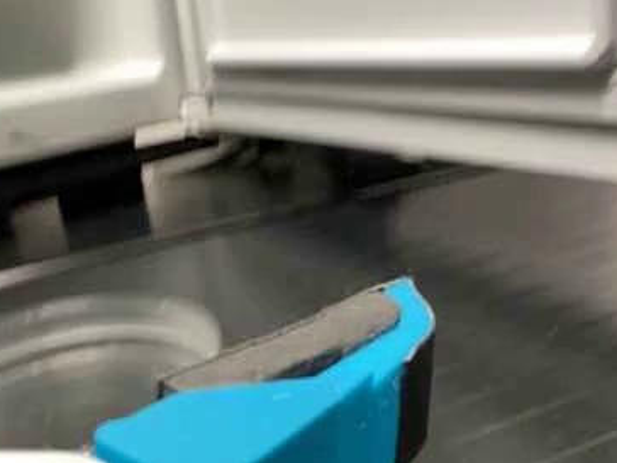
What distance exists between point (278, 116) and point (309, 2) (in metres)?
0.067

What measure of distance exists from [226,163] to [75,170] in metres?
0.114

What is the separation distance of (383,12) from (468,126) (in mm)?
64

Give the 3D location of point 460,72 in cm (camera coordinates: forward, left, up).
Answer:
(29.8, -6.0, 6.3)

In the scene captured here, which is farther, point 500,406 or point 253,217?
point 253,217

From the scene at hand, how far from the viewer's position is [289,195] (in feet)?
1.428

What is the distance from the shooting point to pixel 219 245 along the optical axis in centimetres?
36.4

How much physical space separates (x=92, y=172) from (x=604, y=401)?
0.323 metres

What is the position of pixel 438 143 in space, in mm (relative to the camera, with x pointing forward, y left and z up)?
(319, -54, 37)

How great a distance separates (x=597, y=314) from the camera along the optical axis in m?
0.253

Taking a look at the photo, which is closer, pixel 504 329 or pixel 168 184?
pixel 504 329

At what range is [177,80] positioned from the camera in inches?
18.61

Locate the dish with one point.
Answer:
[26,367]

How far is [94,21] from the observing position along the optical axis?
488mm

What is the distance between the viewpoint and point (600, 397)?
0.204 metres

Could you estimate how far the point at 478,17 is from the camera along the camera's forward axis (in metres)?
0.285

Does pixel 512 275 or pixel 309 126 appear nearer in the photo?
pixel 512 275

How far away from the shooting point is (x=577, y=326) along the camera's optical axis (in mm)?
245
